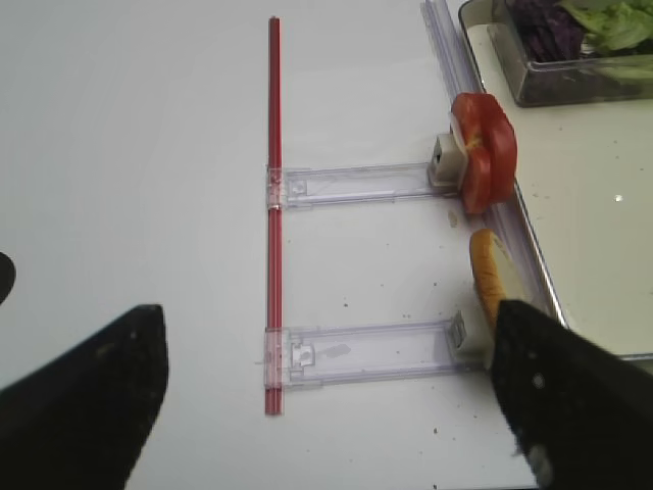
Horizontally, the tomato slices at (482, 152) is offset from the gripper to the right.
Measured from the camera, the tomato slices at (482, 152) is 35 cm away.
